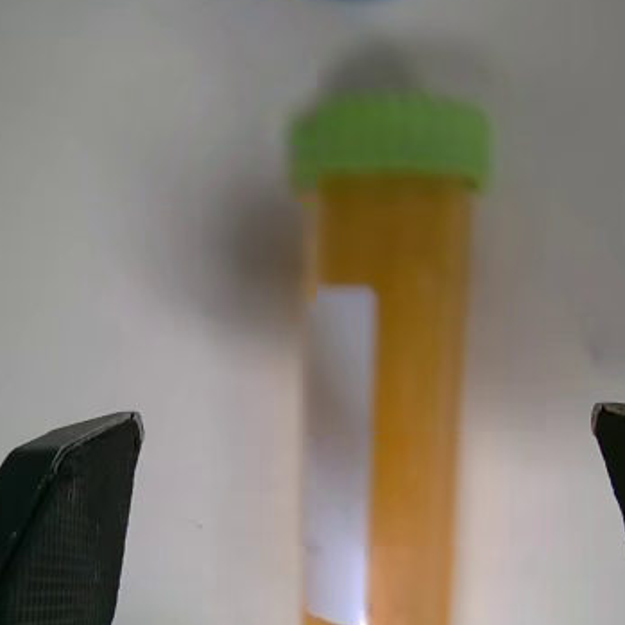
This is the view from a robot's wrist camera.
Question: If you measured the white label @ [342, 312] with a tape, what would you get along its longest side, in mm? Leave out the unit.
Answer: 60

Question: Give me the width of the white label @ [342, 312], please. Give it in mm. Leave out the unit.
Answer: 12

